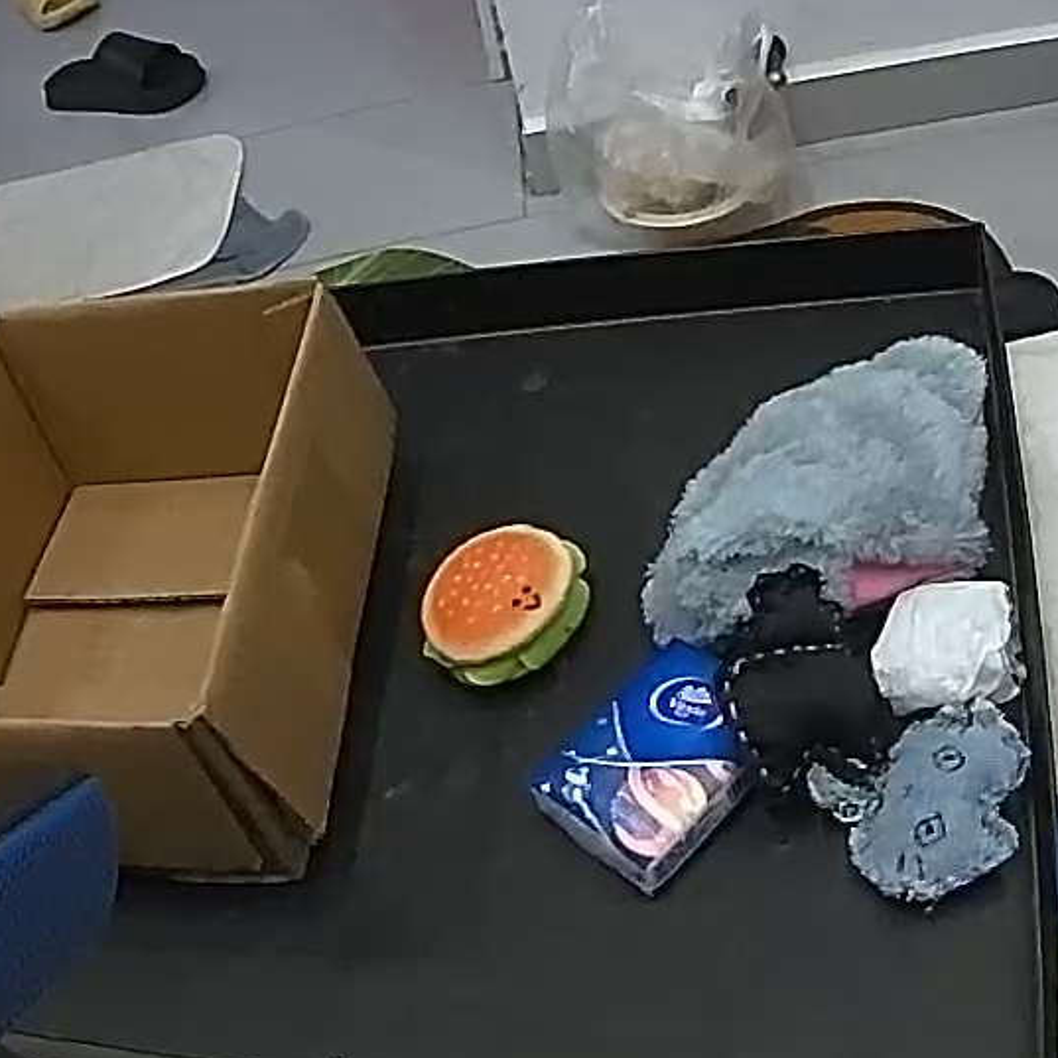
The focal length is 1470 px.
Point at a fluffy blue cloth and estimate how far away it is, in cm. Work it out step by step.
Position in the image: (844, 467)
Edges: (667, 534), (983, 441)
Apparent size = sqrt((983 - 667)^2 + (534 - 441)^2) = 329 px
True size: about 11.3 cm
Depth = focal length * true size / apparent size = 1470 * 11.3 / 329 = 50.5 cm
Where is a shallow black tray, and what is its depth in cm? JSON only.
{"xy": [450, 956], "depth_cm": 43.5}
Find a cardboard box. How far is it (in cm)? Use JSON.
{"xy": [111, 574], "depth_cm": 57.1}
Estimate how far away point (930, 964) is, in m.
0.400
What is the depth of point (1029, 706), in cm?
43.7
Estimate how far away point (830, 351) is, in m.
0.583
